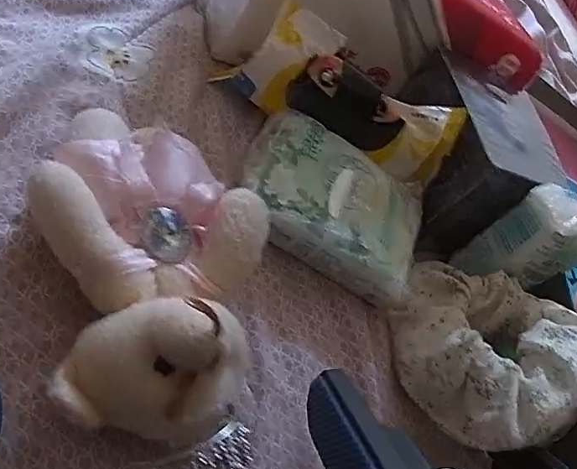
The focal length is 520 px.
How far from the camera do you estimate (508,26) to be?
0.823ft

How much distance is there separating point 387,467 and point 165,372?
0.187 feet

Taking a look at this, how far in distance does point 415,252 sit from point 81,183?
175 mm

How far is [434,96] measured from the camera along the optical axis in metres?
0.238

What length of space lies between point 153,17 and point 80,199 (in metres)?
0.128

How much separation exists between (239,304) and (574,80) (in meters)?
0.605

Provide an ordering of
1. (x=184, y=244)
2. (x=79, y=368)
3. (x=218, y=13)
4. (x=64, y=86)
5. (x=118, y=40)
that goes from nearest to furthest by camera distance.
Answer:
(x=79, y=368)
(x=184, y=244)
(x=64, y=86)
(x=118, y=40)
(x=218, y=13)

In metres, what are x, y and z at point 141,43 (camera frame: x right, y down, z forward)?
(-0.059, -0.082, 0.201)

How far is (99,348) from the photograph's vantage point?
11.4 cm

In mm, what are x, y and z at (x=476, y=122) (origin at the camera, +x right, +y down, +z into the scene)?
(86, -48, 216)

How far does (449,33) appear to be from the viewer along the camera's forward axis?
23.7cm

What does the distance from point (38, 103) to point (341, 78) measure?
116 mm

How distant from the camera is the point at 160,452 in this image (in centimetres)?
13.5

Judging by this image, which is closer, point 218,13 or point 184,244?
point 184,244

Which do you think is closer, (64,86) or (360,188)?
(64,86)

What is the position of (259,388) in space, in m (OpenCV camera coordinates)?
(-0.008, 0.050, 0.164)

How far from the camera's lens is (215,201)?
14.8cm

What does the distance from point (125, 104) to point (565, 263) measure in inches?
8.40

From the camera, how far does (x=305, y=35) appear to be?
200mm

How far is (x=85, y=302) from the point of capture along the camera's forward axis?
139 millimetres

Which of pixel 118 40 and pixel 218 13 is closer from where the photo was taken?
pixel 118 40

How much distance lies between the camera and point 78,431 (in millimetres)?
123

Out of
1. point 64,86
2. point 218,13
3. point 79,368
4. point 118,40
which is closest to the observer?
point 79,368
